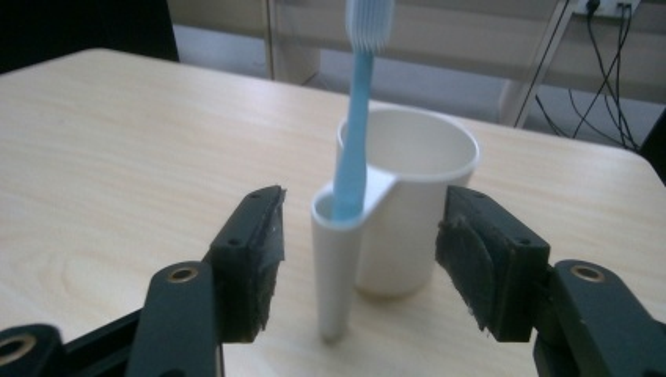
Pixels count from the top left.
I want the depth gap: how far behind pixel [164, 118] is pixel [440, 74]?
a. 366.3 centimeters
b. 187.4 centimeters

b.

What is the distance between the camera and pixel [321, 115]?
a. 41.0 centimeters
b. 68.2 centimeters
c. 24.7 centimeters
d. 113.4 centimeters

a.

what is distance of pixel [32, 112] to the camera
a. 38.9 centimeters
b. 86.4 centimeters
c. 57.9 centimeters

a.

